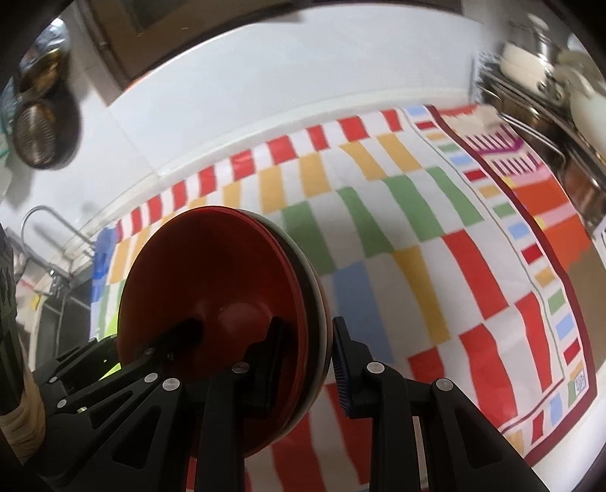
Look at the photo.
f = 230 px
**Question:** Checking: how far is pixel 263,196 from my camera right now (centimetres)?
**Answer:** Close to 30.5 cm.

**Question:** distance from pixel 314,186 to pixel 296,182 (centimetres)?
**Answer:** Approximately 2.9 cm.

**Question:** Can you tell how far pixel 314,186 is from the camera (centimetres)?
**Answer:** 29.1 cm.

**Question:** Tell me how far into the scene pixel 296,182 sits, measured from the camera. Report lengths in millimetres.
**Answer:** I'd estimate 303 mm.

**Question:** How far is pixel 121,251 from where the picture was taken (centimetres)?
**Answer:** Approximately 34.3 cm.

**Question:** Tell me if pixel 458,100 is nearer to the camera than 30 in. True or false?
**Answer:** true

